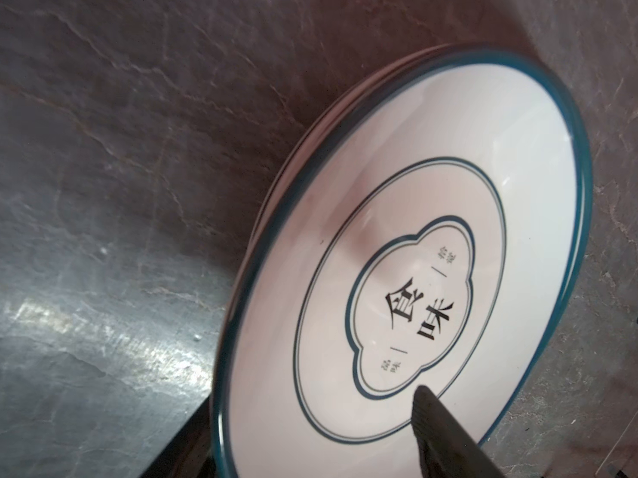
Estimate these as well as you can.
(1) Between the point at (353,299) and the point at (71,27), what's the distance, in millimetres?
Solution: 127 millimetres
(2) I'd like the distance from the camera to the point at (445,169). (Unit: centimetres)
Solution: 11.9 centimetres
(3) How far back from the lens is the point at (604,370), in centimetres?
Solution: 34.4 centimetres
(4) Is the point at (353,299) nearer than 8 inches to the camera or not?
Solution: Yes
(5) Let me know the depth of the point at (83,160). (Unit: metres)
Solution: 0.098 metres
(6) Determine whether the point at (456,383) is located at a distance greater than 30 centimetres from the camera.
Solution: No
